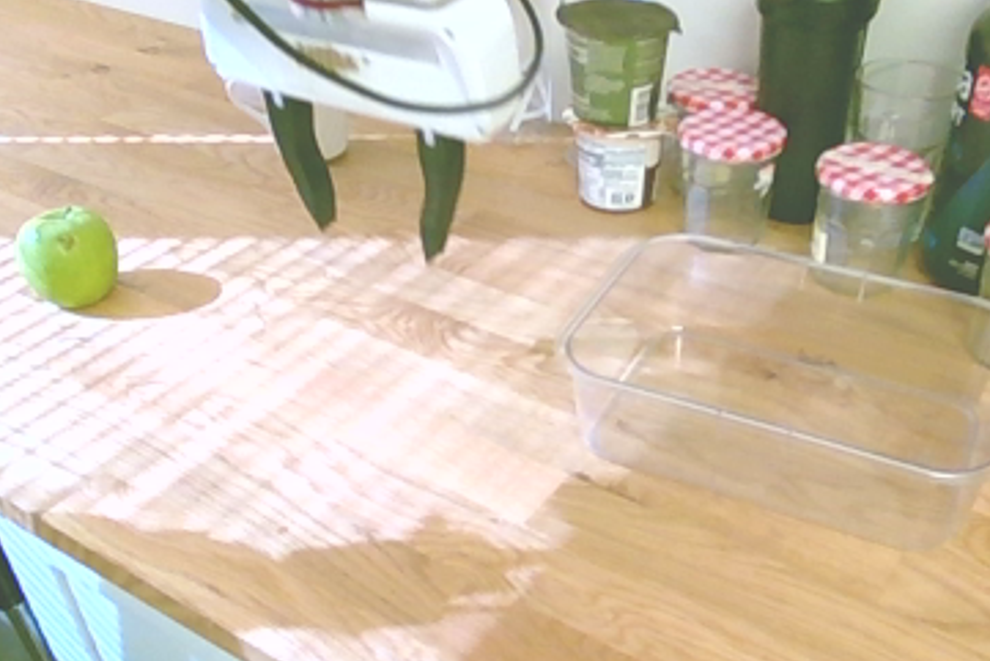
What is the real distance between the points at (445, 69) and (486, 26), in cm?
3.2
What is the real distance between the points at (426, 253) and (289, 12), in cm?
15.5
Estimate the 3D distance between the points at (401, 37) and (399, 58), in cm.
1.2
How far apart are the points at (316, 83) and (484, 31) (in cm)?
11.8
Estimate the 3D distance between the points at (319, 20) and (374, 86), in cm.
4.5
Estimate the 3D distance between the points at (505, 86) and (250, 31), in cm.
15.7
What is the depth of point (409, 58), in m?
0.566
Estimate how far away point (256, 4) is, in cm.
59.7
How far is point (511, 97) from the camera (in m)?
0.577
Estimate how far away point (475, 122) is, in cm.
56.8
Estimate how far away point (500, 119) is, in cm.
57.3
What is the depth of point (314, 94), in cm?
61.4
